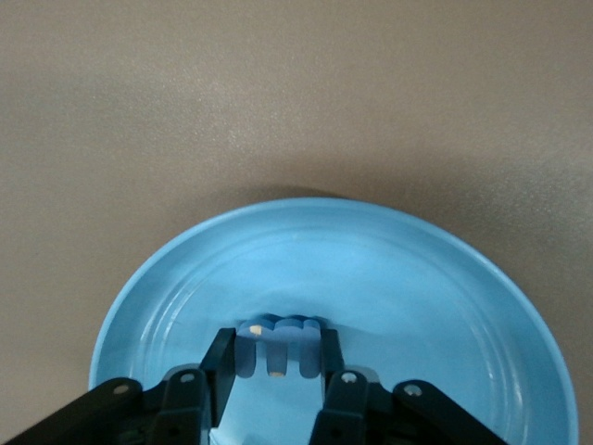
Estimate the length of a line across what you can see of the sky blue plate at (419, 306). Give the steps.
Physical size ≈ 16.2 cm
Opposite edges: (129, 281), (553, 339)
Size in pixels = √((553 − 129)² + (339 − 281)²) = 428 px
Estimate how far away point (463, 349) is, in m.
0.156
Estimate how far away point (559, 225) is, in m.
0.149
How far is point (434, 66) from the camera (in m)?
0.143
